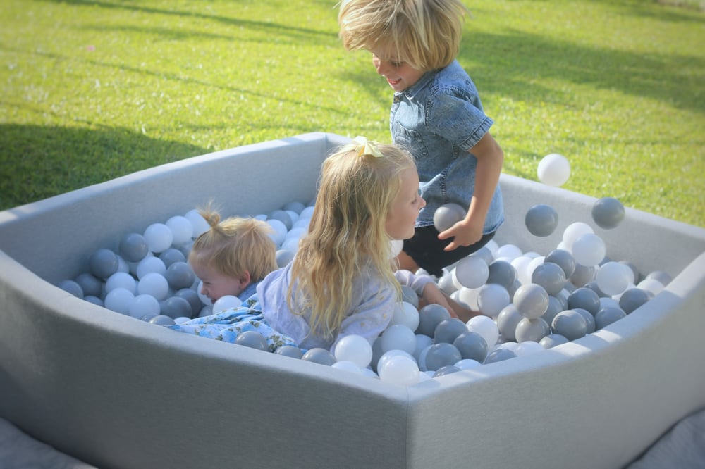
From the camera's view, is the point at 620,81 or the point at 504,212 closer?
the point at 504,212

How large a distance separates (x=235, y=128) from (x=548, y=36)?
15.5 ft

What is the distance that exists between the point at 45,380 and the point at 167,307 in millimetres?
598

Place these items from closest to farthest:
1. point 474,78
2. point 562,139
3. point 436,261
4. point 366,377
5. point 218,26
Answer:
point 366,377 < point 436,261 < point 562,139 < point 474,78 < point 218,26

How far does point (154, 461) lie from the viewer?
6.17ft

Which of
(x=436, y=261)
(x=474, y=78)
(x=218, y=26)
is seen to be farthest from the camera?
(x=218, y=26)

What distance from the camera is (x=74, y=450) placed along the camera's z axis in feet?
6.73

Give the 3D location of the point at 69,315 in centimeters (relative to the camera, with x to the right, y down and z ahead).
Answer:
(-69, 20, 188)

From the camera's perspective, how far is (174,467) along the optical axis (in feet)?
6.08

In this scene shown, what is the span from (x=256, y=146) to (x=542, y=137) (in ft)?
8.13

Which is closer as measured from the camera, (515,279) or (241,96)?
(515,279)

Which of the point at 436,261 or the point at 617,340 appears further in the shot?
the point at 436,261

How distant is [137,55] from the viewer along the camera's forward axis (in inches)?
257

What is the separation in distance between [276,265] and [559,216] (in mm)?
1078

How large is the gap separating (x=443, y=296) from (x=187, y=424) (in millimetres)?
1148

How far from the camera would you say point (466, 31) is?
8234mm

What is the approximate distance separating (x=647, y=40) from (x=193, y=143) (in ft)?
19.8

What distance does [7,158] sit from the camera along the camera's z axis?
3.95 m

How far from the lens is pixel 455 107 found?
2.37m

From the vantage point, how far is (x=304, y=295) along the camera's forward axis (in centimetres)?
215

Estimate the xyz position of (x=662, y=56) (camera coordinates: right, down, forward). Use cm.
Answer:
(314, -181, 782)

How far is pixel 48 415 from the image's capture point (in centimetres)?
206

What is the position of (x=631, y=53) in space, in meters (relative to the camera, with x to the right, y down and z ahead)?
(2.83, -1.84, 7.82)
